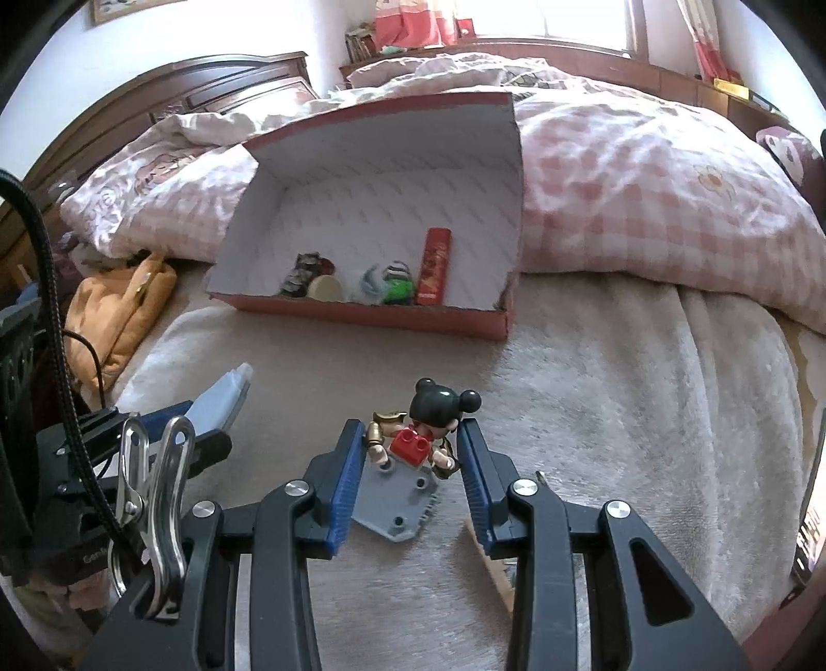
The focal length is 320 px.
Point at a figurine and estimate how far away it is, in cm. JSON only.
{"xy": [437, 409], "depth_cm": 11.5}
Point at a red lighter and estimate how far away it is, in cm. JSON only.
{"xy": [437, 243], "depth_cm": 23.8}
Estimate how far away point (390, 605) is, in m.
0.117
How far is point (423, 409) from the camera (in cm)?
11.7
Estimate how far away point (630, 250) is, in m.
0.200
